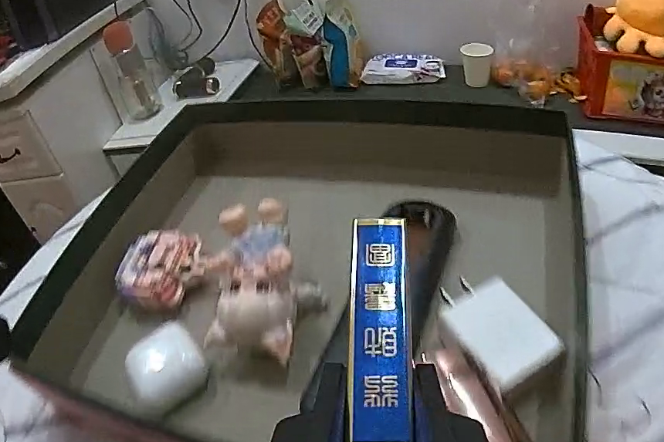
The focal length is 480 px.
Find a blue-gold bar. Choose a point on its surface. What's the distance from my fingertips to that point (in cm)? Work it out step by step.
Where the fingertips would meet: pixel (379, 391), depth ≈ 12.9 cm
Blue-gold bar: pixel (377, 377), depth ≈ 10.6 cm
Forward = object depth - fingertip depth = 10.6 - 12.9 = -2.3 cm
Right of the fingertips ≈ -0.1 cm
Down from the fingertips ≈ -1.0 cm
Distance = √(forward² + right² + down²) = √((-2.3)² + (-0.1)² + (-1.0)²) = 2.5 cm
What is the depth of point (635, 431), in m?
0.19
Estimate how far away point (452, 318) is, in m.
0.22
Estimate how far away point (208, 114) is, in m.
0.34
